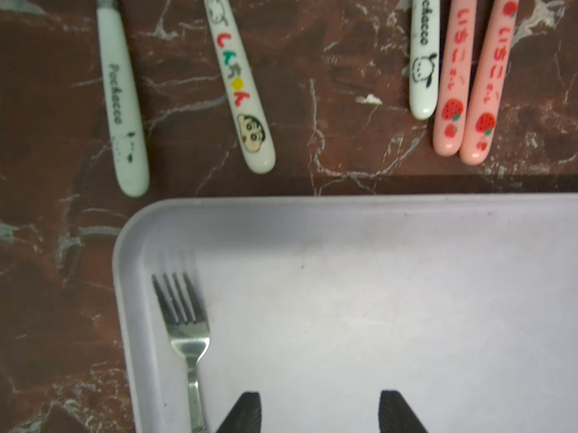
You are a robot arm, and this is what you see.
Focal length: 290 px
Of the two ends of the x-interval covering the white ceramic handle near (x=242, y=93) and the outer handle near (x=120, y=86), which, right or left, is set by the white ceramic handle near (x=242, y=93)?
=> Right
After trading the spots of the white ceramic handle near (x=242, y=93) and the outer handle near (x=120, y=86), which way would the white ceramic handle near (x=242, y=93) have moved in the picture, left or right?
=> Left
